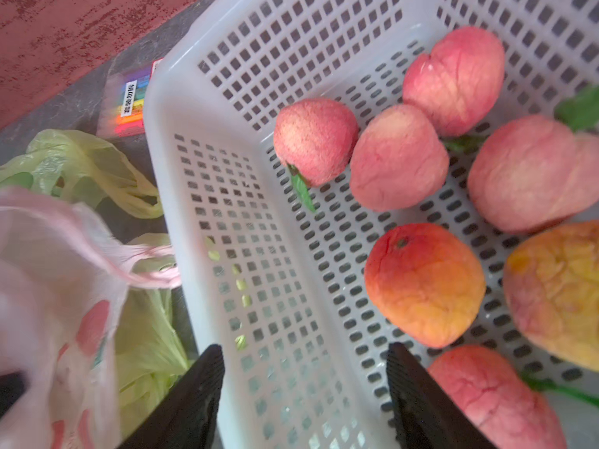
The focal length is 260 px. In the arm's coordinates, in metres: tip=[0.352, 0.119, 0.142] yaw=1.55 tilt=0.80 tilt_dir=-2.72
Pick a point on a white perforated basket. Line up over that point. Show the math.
White perforated basket: pixel (183, 116)
Where the gripper would land: (366, 318)
Gap right in the image ≈ -0.120 m
Gap up in the image ≈ 0.143 m
Image right, in the arm's axes = (cos(yaw), sin(yaw)) = (cos(1.55), sin(1.55)) = (0.021, 1.000)
Image up, in the arm's axes = (-sin(yaw), cos(yaw)) = (-1.000, 0.021)
Move = gap right × image right + gap up × image up = -0.120 × (0.021, 1.000) + 0.143 × (-1.000, 0.021) = (-0.146, -0.117) m
Goal = tip + move = (0.352, 0.119) + (-0.146, -0.117) = (0.206, 0.002) m
Distance to move = √((-0.146)² + (-0.117)²) = 0.187 m
Lined up to begin with (within 0.02 m)? 0.187 ≥ 0.02, so no
